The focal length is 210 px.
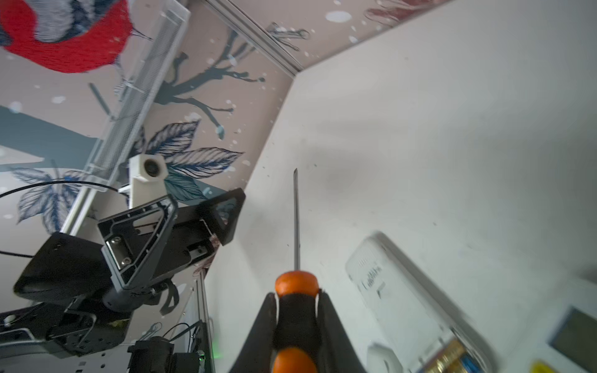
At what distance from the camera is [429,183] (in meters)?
0.222

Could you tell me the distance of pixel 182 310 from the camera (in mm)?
739

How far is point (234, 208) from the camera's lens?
27.3cm

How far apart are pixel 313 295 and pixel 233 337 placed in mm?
440

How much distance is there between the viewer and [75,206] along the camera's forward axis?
0.530m

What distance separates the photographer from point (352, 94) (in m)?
0.394

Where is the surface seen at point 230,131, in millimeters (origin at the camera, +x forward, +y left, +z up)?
(693, 222, 162)

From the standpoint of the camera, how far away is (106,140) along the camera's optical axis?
1.730 ft

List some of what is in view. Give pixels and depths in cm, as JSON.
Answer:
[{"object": "screwdriver", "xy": [296, 283], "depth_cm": 8.2}]

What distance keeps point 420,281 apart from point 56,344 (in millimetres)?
418

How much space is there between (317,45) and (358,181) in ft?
1.482

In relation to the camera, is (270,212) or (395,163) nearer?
(395,163)

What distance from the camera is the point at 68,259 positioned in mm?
225

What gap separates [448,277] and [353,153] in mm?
200

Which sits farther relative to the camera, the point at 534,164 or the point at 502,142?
the point at 502,142

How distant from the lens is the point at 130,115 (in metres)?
0.542

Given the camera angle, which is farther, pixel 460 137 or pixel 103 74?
pixel 103 74

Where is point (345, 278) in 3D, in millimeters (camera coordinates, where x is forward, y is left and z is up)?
(263, -60, -112)
